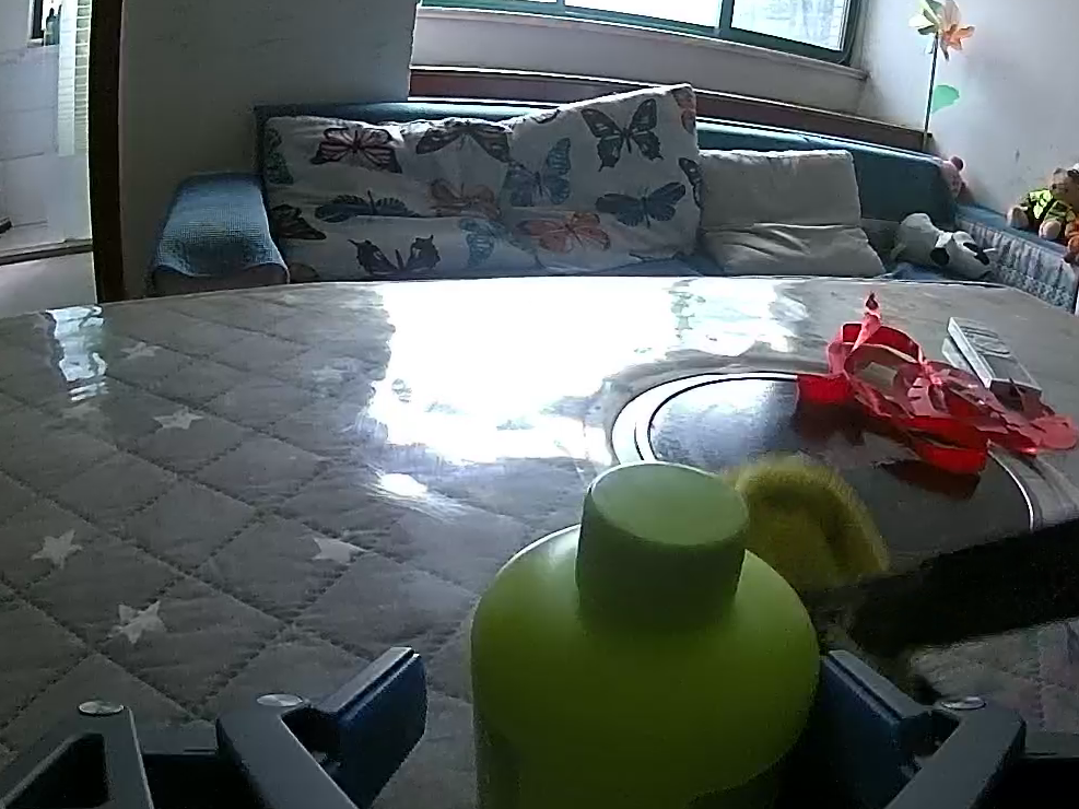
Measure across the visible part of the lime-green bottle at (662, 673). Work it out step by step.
Real size ≈ 5.2 cm
Opposite edges: (471, 673), (818, 673)
Apparent size = 818 − 471 = 347 px
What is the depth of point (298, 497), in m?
0.331
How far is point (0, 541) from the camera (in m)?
0.268
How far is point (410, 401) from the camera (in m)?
0.429
